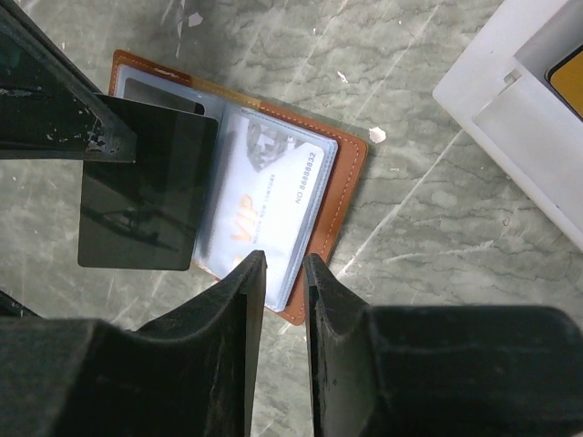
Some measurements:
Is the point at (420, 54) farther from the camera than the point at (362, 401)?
yes

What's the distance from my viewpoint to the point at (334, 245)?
17.8 centimeters

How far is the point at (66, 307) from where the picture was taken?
28.9 centimeters

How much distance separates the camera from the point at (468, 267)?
15.4 centimeters

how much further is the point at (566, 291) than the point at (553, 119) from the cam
4.7 centimeters

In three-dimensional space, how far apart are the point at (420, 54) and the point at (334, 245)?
9.2 centimeters

